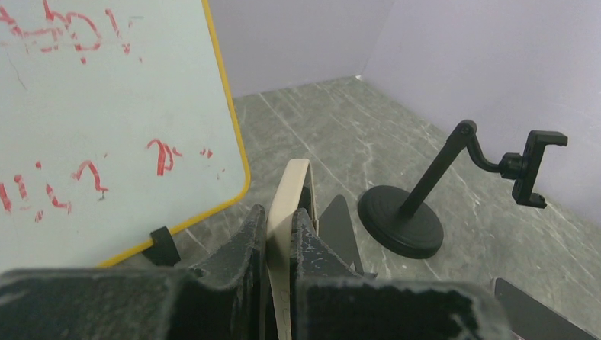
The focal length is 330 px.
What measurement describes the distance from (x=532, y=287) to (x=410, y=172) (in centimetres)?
22.1

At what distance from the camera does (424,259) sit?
0.384 m

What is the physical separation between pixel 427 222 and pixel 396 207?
4.3cm

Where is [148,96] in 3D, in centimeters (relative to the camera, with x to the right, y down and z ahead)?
(-12.0, -5.8, 25.9)

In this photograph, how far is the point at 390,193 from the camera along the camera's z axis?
1.434ft

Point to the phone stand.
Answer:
(400, 224)

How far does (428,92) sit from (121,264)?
0.721 m

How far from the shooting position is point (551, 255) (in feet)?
1.572

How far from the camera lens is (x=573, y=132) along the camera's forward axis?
0.625m

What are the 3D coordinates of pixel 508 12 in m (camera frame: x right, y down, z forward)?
(0.399, -0.302, 0.635)

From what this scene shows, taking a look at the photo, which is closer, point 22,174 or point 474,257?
point 22,174

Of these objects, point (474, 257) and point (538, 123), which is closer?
point (474, 257)

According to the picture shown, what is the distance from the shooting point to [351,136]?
56.1 cm

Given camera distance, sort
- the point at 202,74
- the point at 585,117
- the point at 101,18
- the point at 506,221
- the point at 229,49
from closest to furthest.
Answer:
the point at 101,18 < the point at 202,74 < the point at 229,49 < the point at 506,221 < the point at 585,117

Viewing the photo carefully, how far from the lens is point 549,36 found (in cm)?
60.8

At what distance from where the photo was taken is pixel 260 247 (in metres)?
0.096

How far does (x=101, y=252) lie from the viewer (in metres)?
0.232

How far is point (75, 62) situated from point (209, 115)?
0.109 metres
